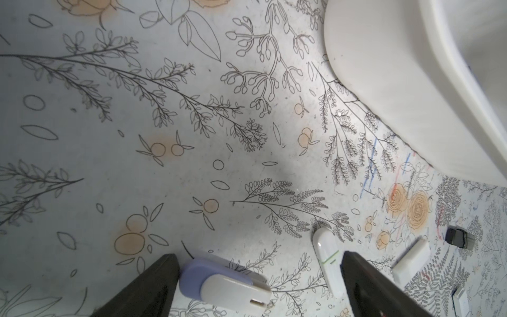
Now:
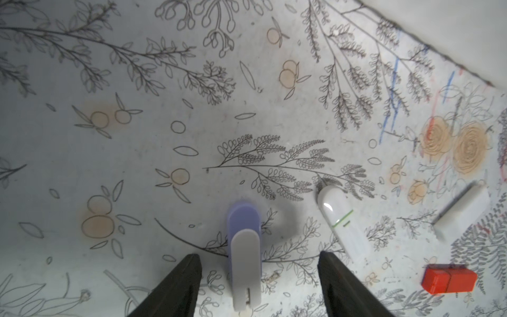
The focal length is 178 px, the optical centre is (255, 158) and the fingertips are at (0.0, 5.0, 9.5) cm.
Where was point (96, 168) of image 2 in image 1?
[143, 190]
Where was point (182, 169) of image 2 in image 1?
[214, 200]
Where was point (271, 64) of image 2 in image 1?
[294, 128]
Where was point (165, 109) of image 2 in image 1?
[212, 149]
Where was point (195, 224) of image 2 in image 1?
[214, 250]
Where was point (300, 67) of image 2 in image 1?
[313, 133]
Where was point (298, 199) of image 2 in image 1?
[298, 236]
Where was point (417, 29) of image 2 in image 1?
[389, 122]
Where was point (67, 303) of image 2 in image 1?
out of view
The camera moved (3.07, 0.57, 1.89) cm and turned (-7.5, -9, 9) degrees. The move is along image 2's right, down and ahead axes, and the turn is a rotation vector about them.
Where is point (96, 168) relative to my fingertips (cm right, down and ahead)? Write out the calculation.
Match in image 1: (143, 190)
Lens distortion: small
With the camera's turn undone = (143, 190) rotated by (7.5, 9, -9) degrees = (184, 178)
Shift in x = 184 - 96 = 88 px
Pixels from centre = 184 - 255 = -71 px
Depth = (focal length * move right - pixels from centre * move ahead) / shift = (178 * 3.07 - (-71) * 1.89) / 88 = (546.46 - (-134.19)) / 88 = 680.65 / 88 = 7.7 cm
Right of the camera = (x - centre x) * depth / focal length = (96 - 255) * 7.7 / 178 = -6.9 cm
Down from the camera = (y - centre y) * depth / focal length = (168 - 158) * 7.7 / 178 = 0.4 cm
Offset = (right, down, depth) - fingertips = (-6.9, 0.4, 7.7) - (0.0, 5.0, 9.5) = (-6.9, -4.6, -1.8) cm
Between the fingers? no
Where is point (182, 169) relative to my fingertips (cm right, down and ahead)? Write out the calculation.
Match in image 1: (214, 200)
Lens distortion: small
With the camera's turn undone = (214, 200) rotated by (7.5, 9, -9) degrees = (248, 179)
Shift in x = 248 - 182 = 66 px
Pixels from centre = 248 - 255 = -7 px
Depth = (focal length * move right - pixels from centre * move ahead) / shift = (178 * 3.07 - (-7) * 1.89) / 66 = (546.46 - (-13.23)) / 66 = 559.69 / 66 = 8.5 cm
Right of the camera = (x - centre x) * depth / focal length = (182 - 255) * 8.5 / 178 = -3.5 cm
Down from the camera = (y - centre y) * depth / focal length = (169 - 158) * 8.5 / 178 = 0.5 cm
Offset = (right, down, depth) - fingertips = (-3.5, 0.5, 8.5) - (0.0, 5.0, 9.5) = (-3.5, -4.5, -1.0) cm
Between the fingers? no
